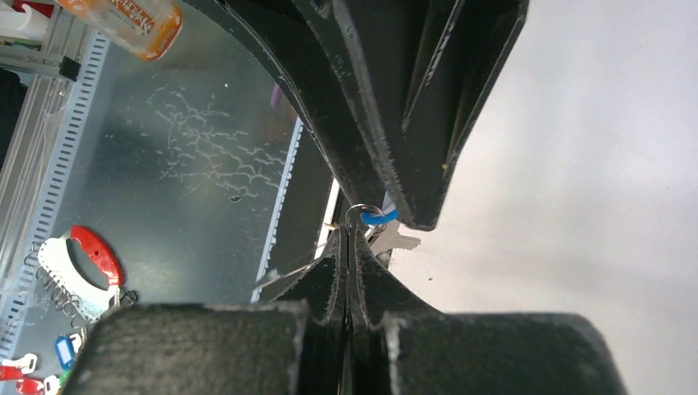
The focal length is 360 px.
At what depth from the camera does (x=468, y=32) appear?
0.114m

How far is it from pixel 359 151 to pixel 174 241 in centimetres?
43.3

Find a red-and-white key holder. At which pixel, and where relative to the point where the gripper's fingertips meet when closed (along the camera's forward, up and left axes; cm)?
(86, 260), offset (35.8, -7.4, 38.1)

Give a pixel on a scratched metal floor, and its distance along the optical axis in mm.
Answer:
(197, 156), 501 mm

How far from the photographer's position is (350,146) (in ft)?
0.482

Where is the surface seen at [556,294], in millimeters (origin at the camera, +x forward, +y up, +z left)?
(412, -113, -240)

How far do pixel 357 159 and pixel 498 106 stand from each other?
0.366 metres

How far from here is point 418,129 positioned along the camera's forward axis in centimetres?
11.2

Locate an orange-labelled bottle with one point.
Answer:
[123, 16]

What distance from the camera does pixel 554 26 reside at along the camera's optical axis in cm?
45.0

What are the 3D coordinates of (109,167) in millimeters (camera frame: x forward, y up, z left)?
(524, 45, 362)

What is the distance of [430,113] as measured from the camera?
114 millimetres

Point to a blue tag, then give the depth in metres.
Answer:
[379, 217], 0.157 metres

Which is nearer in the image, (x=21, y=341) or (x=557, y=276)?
(x=557, y=276)

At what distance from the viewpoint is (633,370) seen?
0.390 meters

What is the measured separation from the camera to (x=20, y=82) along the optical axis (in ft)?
1.883

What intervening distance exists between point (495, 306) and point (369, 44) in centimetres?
40.5

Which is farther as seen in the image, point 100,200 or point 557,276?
point 100,200

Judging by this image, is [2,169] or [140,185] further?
[2,169]

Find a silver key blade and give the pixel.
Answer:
(398, 241)

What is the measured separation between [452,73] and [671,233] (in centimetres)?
44.5

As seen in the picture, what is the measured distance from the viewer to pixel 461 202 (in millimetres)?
442
